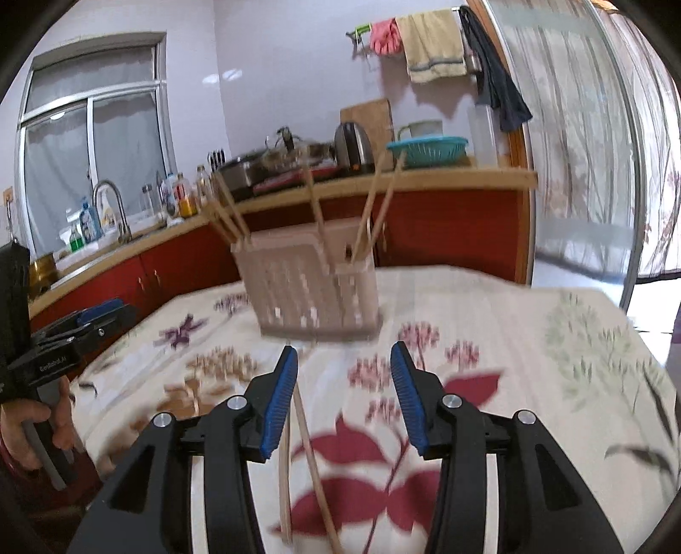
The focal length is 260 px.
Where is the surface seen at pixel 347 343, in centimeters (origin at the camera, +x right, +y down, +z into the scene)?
(0.6, 7.3, 33.4)

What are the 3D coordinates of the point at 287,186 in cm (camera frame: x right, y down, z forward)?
(-20.2, -36.5, 87.7)

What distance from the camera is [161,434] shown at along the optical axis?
0.181 feet

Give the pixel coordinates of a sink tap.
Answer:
(124, 225)

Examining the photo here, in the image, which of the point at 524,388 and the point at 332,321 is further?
the point at 332,321

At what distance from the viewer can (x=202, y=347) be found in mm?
383

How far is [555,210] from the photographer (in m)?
0.915

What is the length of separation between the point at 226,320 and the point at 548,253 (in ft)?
4.606

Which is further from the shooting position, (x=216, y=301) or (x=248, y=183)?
(x=248, y=183)

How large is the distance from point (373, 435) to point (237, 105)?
6.253 ft

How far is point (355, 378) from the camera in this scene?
274 mm

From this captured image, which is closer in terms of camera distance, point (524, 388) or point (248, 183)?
point (524, 388)

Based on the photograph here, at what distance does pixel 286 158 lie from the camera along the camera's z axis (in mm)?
889

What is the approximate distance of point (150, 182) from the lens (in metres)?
1.239

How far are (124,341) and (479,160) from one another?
1.122 m

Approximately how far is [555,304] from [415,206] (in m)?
0.374

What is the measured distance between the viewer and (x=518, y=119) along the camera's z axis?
636 mm

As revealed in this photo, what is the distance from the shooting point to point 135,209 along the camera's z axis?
3.924 ft
